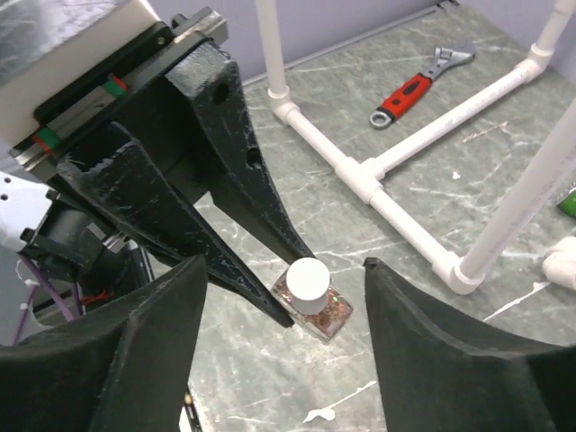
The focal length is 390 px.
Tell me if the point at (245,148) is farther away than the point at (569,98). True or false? False.
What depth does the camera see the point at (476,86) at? 62.6 cm.
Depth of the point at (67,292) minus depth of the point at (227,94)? 36.0 cm.
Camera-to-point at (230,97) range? 13.2 cm.
